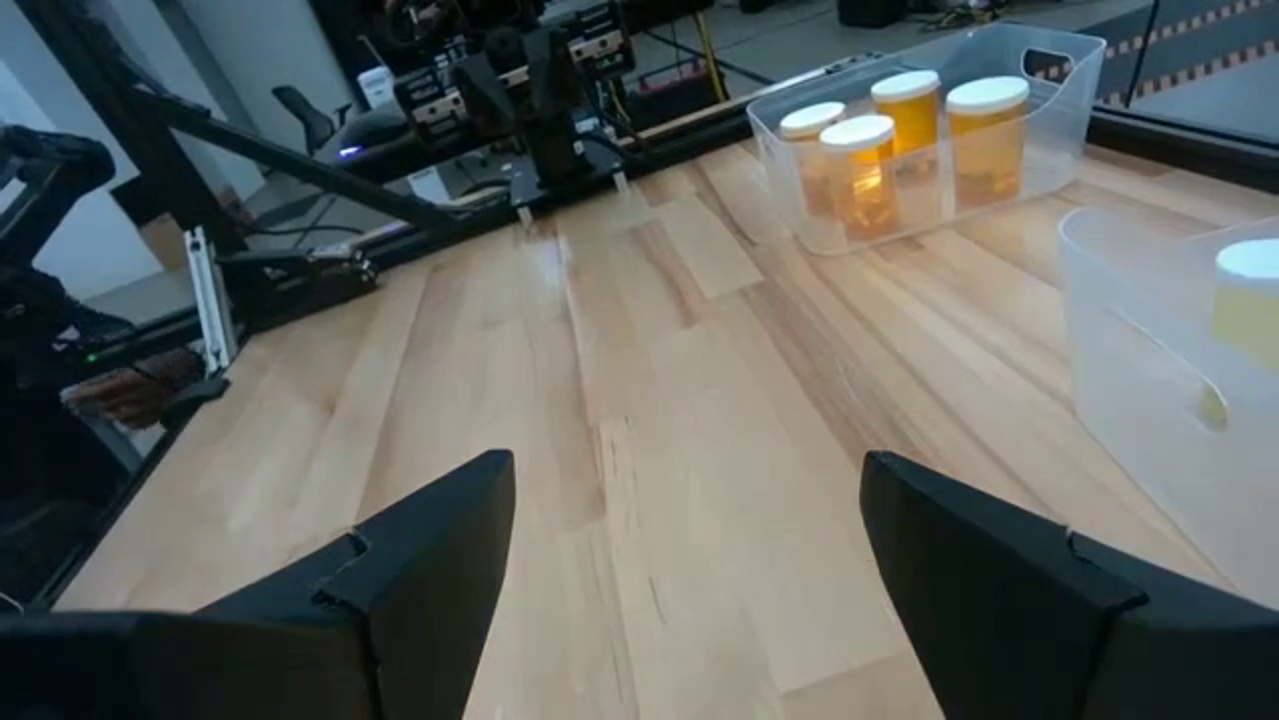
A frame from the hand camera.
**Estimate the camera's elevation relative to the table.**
21.5cm

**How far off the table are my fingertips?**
13.8cm

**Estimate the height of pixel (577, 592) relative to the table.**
0.0cm

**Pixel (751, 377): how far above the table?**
0.0cm

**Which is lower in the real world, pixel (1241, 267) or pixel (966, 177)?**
pixel (966, 177)

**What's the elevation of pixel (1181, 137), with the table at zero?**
1.7cm

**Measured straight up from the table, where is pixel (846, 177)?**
4.9cm

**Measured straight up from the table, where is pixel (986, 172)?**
2.8cm

